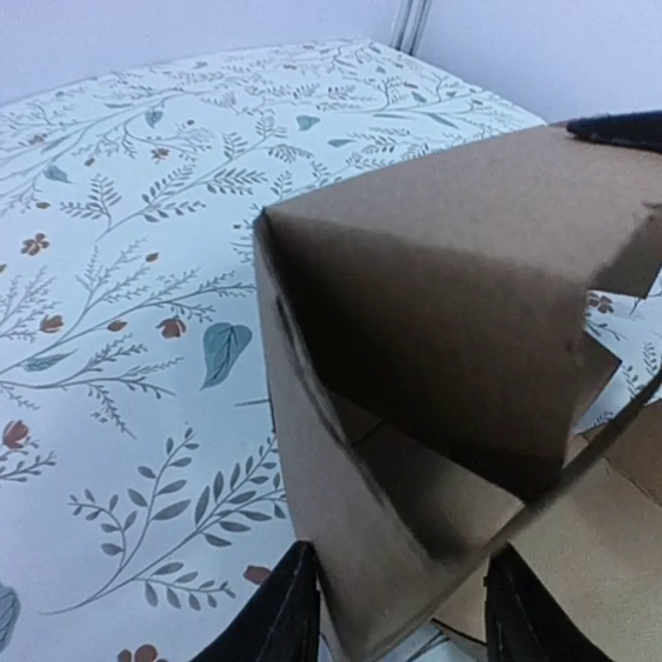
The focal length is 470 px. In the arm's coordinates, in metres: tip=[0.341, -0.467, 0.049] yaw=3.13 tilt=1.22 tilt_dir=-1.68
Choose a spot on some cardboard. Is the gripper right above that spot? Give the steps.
Cardboard: at (636, 548)
Spot straight below the gripper: (365, 603)
Error right in the picture ≈ 0.105 m
Error up in the picture ≈ 0.018 m
Picture right, in the arm's axes = (cos(yaw), sin(yaw)) = (cos(3.13), sin(3.13)) = (-1.000, 0.012)
Picture up, in the arm's axes = (-sin(yaw), cos(yaw)) = (-0.012, -1.000)
Move = error right × picture right + error up × picture up = 0.105 × (-1.000, 0.012) + 0.018 × (-0.012, -1.000) = (-0.105, -0.017) m
Target = tip + move = (0.341, -0.467) + (-0.105, -0.017) = (0.236, -0.484) m
Length of the move = √((-0.105)² + (-0.017)²) = 0.106 m
Lined up (within 0.02 m)? 0.106 ≥ 0.02, so no
